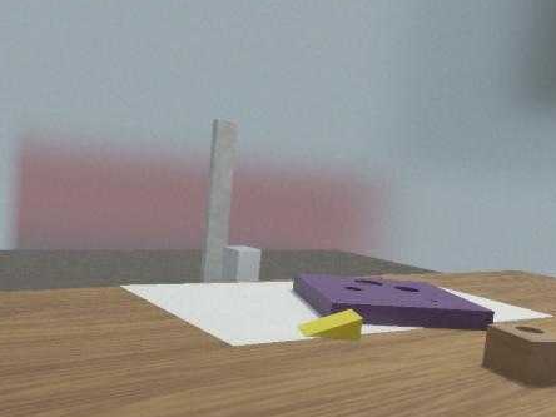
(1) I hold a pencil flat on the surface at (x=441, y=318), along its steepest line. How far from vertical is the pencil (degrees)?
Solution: 0
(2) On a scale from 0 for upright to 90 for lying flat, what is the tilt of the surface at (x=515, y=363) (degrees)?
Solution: 0
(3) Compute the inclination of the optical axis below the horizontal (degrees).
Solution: 3
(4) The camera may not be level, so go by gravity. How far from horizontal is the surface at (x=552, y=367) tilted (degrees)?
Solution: 90
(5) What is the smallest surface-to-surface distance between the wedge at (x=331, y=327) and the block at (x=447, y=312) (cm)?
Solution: 2
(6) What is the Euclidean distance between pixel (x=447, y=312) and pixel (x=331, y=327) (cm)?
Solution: 18
